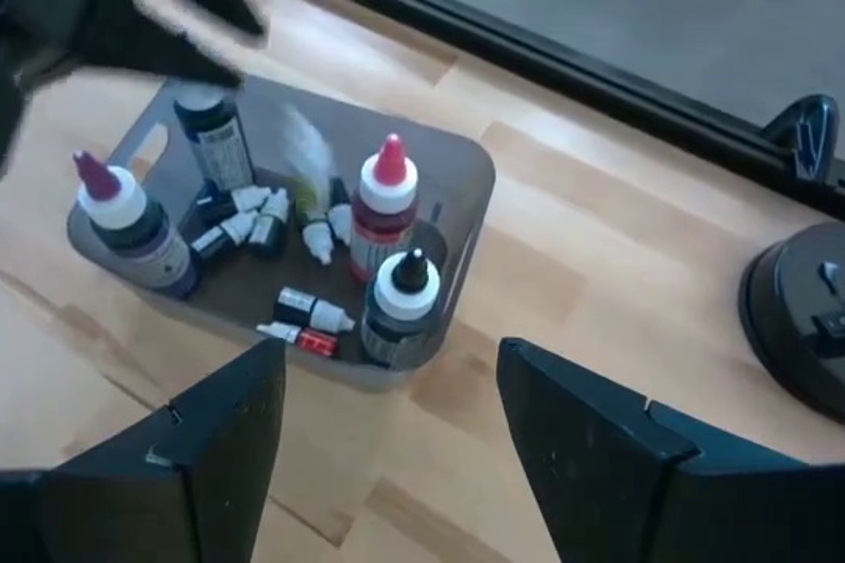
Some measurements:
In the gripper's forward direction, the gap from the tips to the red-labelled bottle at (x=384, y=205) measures 14.8 cm.
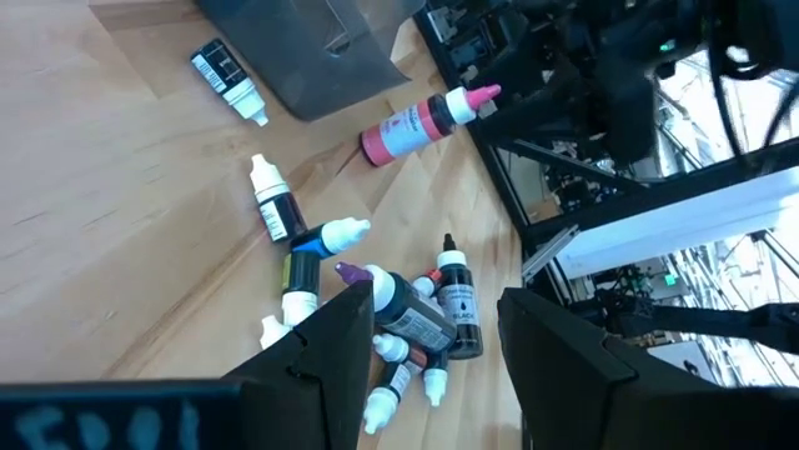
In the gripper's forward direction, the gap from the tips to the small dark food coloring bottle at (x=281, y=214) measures 7.3 cm.
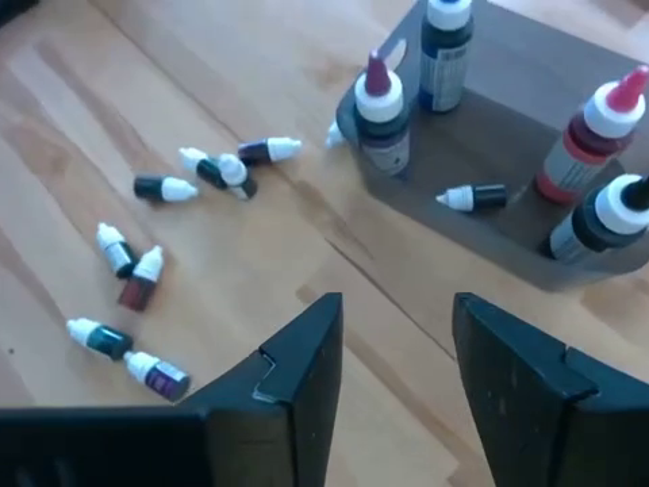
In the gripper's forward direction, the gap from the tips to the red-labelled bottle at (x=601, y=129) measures 15.4 cm.
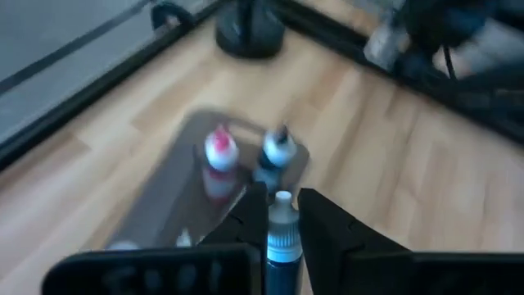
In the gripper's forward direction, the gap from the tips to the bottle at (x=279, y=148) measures 16.1 cm.
